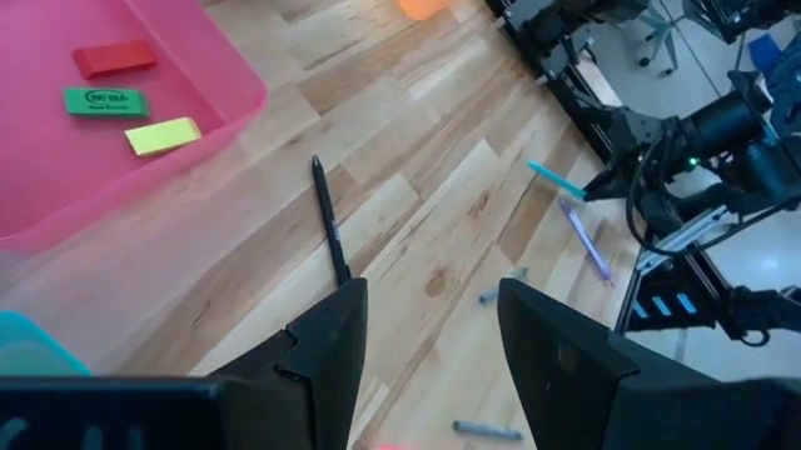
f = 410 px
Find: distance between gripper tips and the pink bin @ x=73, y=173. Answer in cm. about 28.9cm
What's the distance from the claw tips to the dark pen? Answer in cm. about 28.1cm
